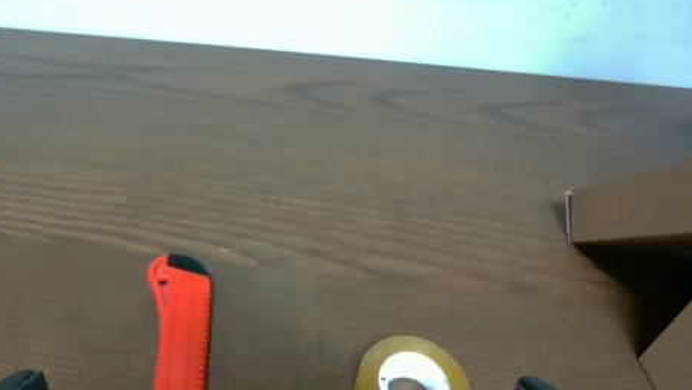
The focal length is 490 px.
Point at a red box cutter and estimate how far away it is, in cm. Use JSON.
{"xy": [179, 278], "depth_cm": 28.2}
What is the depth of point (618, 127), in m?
0.475
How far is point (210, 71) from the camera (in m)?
0.523
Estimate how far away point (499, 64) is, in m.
0.547
